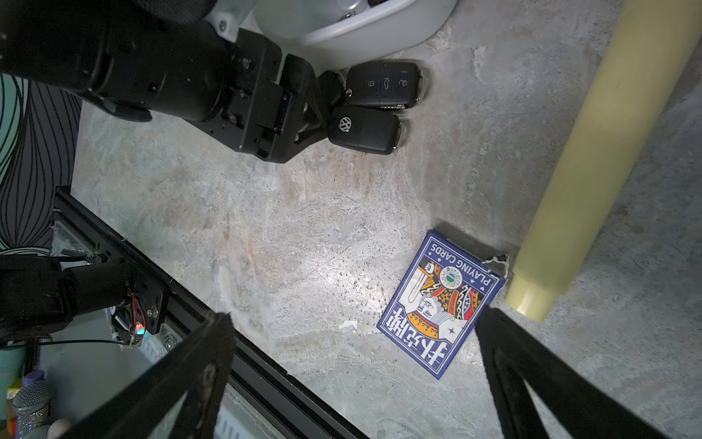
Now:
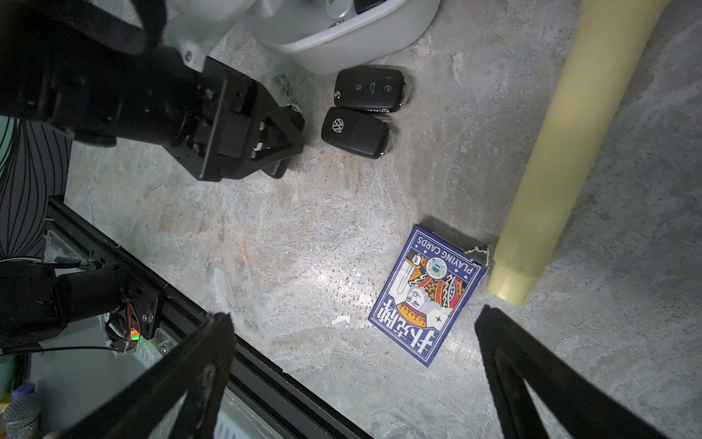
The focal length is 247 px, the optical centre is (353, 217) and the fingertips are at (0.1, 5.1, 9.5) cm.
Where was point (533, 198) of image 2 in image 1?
[561, 206]
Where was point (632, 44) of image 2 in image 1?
[682, 39]
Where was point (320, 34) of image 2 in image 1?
[332, 27]
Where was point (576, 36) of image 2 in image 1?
[615, 29]
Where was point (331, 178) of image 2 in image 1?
[340, 178]
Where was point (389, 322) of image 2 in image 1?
[398, 331]
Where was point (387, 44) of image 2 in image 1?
[403, 37]
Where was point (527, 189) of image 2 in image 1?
[554, 197]
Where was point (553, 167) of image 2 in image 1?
[585, 174]
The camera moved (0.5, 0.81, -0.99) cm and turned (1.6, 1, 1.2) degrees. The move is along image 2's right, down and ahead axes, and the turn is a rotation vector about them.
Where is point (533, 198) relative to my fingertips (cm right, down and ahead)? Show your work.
Same point in image 1: (561, 206)
Lens distortion: small
With the camera's turn undone = (561, 206) rotated by (-1.6, -1, -1.2) degrees = (553, 209)
Disparity in x = 553 - 533 = 20 px
Pixels from centre = 553 - 353 = 200 px
Depth = (focal length * move right - pixels from centre * move ahead) / disparity = (247 * 0.5 - 200 * (-0.99)) / 20 = (123.5 - (-198)) / 20 = 321.5 / 20 = 16.1 cm
Right of the camera = (x - centre x) * depth / focal length = (533 - 353) * 16.1 / 247 = 11.7 cm
Down from the camera = (y - centre y) * depth / focal length = (198 - 217) * 16.1 / 247 = -1.2 cm
Offset = (right, down, depth) - fingertips = (11.7, -1.2, 16.1) - (0.1, 5.1, 9.5) = (11.6, -6.3, 6.6) cm
Would the fingertips close on that exact spot? no
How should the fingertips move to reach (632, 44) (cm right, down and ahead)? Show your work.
Same point in image 1: (682, 39)
Lens distortion: small
With the camera's turn undone = (682, 39) rotated by (-1.6, -1, -1.2) degrees = (661, 47)
Disparity in x = 661 - 632 = 29 px
Pixels from centre = 661 - 353 = 308 px
Depth = (focal length * move right - pixels from centre * move ahead) / disparity = (247 * 0.5 - 308 * (-0.99)) / 29 = (123.5 - (-304.92)) / 29 = 428.42 / 29 = 14.8 cm
Right of the camera ≈ 16.8 cm
Down from the camera ≈ -9.8 cm
Offset = (right, down, depth) - fingertips = (16.8, -9.8, 14.8) - (0.1, 5.1, 9.5) = (16.7, -14.9, 5.3) cm
Would the fingertips close on that exact spot? no
